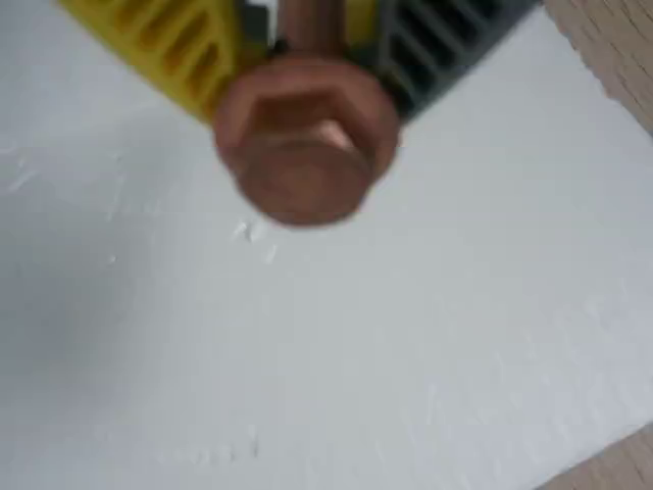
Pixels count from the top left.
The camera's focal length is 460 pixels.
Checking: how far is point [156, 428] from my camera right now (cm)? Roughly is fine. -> Somewhere near 25 centimetres.
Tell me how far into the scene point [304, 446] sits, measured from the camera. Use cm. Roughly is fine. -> About 25 centimetres from the camera.
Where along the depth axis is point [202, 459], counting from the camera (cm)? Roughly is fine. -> Approximately 25 centimetres.
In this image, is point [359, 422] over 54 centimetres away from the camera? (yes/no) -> No.
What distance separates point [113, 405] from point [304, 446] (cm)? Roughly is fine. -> ~11 centimetres
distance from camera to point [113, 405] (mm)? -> 250 millimetres or so.
